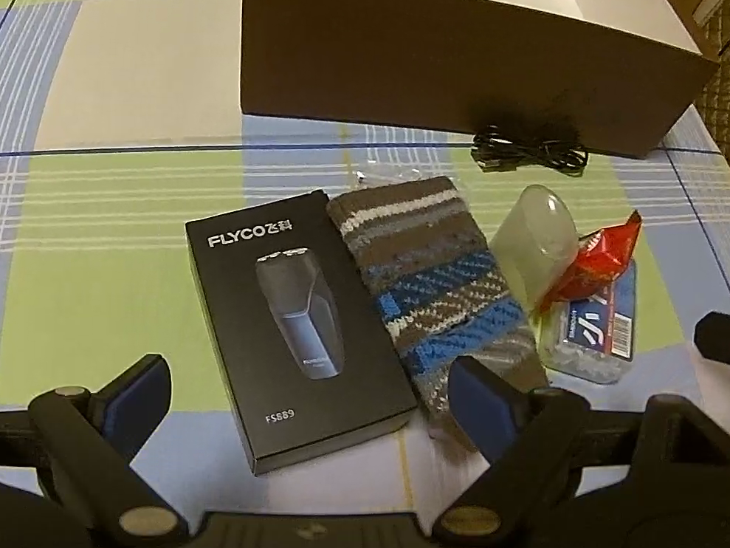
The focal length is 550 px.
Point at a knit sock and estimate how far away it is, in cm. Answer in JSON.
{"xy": [429, 269], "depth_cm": 26.5}
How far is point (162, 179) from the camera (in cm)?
34.5
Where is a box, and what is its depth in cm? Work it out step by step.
Position in the image: (314, 373)
Opposite edges: (219, 349), (372, 302)
Apparent span = √((372 − 219)² + (349 − 302)²) = 160 px
Real span ≈ 7.6 cm
Distance from the camera = focal length × real span ÷ apparent span = 550 × 7.6 ÷ 160 = 26.1 cm
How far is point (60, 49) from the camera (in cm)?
39.5
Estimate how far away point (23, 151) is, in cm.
34.3
